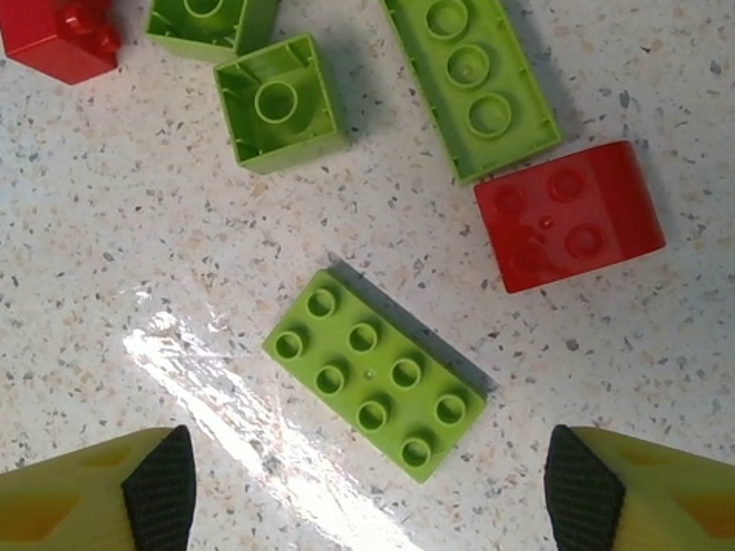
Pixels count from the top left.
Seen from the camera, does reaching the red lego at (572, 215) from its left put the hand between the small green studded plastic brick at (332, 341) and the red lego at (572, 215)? Yes
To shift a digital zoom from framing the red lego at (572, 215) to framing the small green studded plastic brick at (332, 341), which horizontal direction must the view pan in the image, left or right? Left
